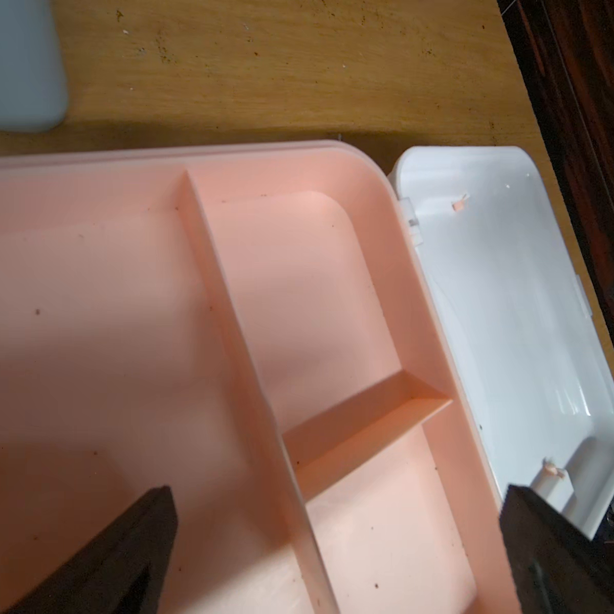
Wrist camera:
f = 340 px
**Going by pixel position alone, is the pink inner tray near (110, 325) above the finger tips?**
Yes.

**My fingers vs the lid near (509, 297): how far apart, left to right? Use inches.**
It's 4.7 in to the right.

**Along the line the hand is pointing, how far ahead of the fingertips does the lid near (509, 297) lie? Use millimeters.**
About 150 mm.

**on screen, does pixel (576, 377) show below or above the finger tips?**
Pixel (576, 377) appears above the finger tips in the image.

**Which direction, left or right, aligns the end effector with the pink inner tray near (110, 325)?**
Confirmed: left.

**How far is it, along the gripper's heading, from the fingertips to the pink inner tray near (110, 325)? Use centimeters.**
About 5.0 cm.

